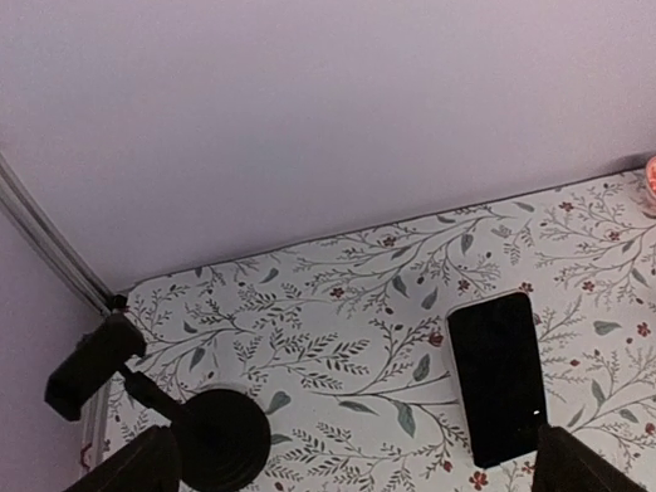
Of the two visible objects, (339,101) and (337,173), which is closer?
(339,101)

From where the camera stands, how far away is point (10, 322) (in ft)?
1.322

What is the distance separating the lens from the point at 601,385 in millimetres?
341

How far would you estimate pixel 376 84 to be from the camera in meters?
0.413

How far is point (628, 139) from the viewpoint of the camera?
481mm

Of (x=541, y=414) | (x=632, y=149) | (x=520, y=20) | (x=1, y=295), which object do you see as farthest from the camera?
(x=632, y=149)

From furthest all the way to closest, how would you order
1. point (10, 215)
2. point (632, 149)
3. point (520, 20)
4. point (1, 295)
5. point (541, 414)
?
point (632, 149) > point (10, 215) > point (1, 295) > point (520, 20) > point (541, 414)

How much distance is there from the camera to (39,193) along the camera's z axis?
45.0 cm

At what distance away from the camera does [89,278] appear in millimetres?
556

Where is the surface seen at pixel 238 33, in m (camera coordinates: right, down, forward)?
(-0.085, -0.196, 0.359)

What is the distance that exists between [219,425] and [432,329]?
0.240m

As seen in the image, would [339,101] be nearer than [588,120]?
Yes

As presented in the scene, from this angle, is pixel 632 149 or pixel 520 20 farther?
pixel 632 149

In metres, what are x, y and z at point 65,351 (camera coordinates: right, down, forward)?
(-0.350, 0.140, 0.488)

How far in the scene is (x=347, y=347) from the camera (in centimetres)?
44.0

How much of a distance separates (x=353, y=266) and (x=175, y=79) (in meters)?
0.290

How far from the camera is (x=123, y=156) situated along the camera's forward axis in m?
0.437

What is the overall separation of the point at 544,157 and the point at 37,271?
0.674 metres

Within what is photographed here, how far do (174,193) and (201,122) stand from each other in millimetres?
101

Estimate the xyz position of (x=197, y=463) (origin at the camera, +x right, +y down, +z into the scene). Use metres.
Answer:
(-0.130, 0.213, 0.372)

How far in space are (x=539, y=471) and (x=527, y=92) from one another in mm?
448

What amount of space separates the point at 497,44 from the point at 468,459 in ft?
1.330

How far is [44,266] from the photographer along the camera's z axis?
1.598ft
